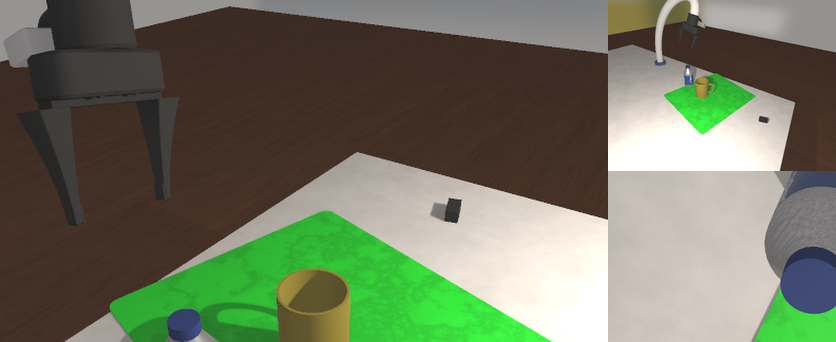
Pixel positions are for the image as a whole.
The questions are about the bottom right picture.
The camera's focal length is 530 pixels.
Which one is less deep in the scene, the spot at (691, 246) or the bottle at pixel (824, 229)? The closer one is the bottle at pixel (824, 229).
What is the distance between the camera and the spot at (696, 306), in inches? Estimated at 17.6 inches.
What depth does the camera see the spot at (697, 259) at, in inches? 16.8 inches or so.
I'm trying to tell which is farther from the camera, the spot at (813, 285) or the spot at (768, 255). It's the spot at (768, 255).
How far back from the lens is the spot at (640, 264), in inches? Looks like 17.4 inches.
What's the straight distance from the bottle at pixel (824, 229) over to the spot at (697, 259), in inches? I'd say 7.1 inches.
